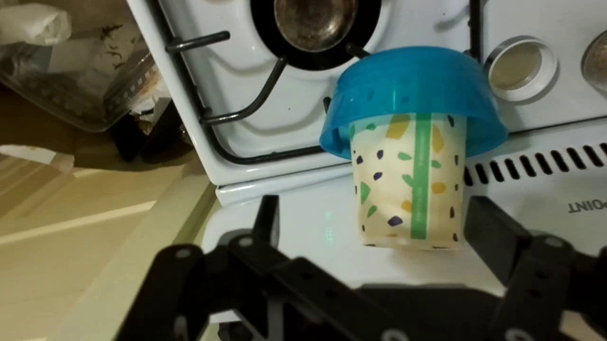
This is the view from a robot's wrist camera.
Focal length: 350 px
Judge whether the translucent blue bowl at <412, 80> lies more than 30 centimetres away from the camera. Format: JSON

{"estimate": false}

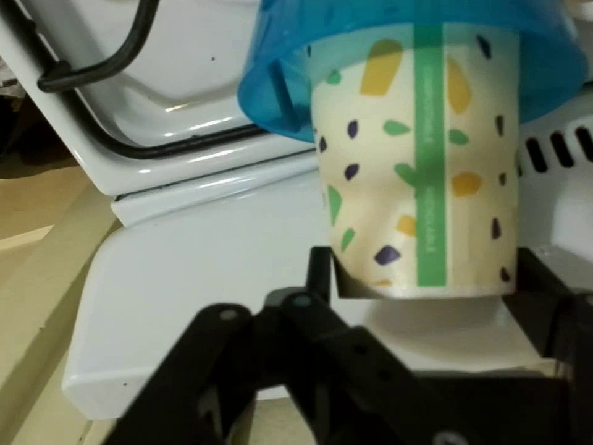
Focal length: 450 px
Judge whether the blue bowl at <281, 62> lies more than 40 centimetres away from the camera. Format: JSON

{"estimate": false}

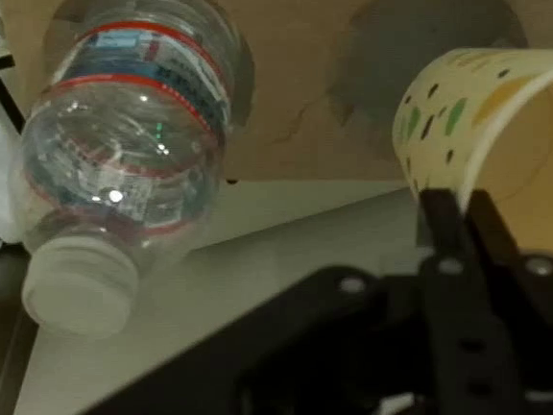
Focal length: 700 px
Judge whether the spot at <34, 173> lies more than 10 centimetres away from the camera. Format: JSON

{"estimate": true}

